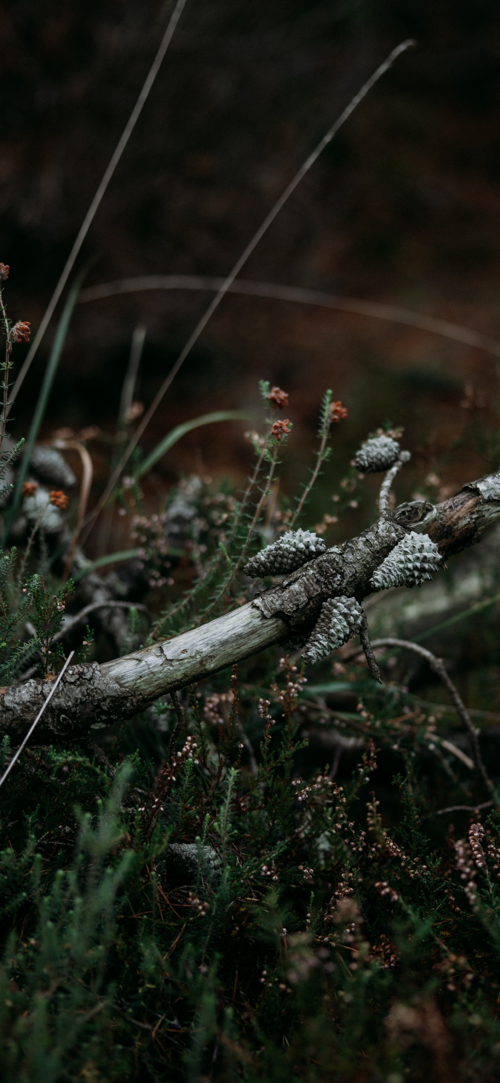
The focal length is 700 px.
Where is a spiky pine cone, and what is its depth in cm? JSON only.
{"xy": [286, 553], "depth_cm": 38.2}
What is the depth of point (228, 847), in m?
0.373
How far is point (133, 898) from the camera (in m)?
0.348
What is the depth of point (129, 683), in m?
0.363
